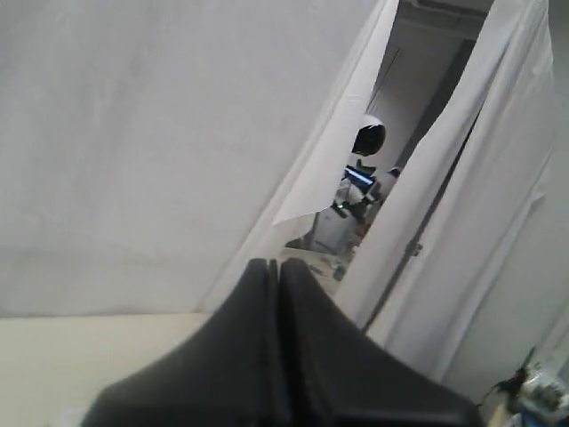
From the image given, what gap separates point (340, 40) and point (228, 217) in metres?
0.475

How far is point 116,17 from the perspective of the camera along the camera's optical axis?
0.634m

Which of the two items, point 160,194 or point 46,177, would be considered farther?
point 160,194

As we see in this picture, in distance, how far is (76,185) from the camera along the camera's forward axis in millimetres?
713

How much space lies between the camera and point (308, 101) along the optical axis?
3.275 ft

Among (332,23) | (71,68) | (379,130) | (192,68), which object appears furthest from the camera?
(379,130)

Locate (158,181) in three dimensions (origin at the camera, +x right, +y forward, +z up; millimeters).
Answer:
(-234, 827, 22)

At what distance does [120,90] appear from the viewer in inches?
27.12

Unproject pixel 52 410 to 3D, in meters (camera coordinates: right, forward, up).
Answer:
(-0.314, 0.601, -0.296)

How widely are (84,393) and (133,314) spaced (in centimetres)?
27.9

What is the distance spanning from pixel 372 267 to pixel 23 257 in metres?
0.785

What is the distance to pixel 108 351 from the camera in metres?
0.778

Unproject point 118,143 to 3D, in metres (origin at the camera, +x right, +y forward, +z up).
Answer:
(-0.272, 0.729, 0.082)

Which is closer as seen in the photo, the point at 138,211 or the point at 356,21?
the point at 138,211

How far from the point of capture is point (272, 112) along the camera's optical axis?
93.7 cm

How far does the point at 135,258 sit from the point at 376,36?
70.0cm

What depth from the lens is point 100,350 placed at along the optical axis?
77.1cm

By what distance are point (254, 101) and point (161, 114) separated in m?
0.207

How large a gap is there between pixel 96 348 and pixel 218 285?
0.372 metres

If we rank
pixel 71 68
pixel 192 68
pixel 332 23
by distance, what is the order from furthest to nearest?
pixel 332 23, pixel 192 68, pixel 71 68

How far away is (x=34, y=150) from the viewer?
64.4cm

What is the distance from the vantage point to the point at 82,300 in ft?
2.718

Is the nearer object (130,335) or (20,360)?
(20,360)
